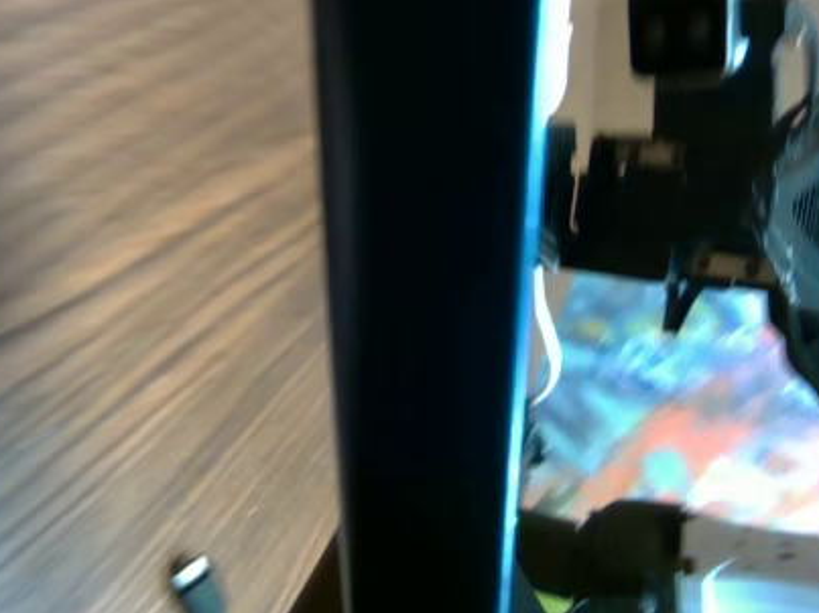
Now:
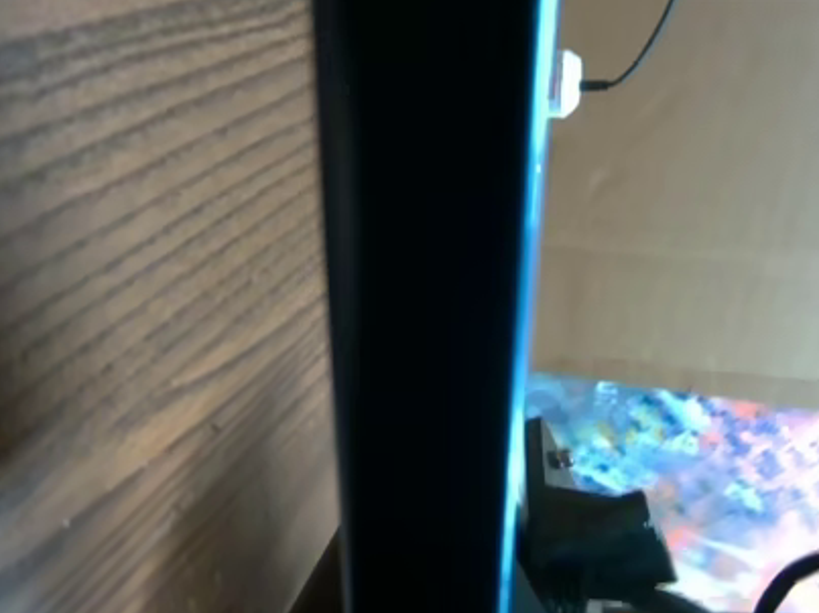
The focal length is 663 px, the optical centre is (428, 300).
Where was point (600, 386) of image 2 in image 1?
hidden
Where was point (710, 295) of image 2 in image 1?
hidden
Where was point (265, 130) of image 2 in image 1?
[57, 1]
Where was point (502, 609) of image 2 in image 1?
on the gripper
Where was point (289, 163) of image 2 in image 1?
[121, 47]
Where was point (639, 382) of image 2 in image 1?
hidden
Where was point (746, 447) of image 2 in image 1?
hidden
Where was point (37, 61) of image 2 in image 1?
out of view
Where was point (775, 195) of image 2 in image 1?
out of view
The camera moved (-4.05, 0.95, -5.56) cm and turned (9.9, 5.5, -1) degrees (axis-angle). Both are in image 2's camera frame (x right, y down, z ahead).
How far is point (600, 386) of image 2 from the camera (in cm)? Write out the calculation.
Same point in image 1: hidden, so can't triangulate
Depth ≈ 109.2 cm
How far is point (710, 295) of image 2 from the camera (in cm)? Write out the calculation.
Same point in image 1: hidden, so can't triangulate
Depth ≈ 96.9 cm
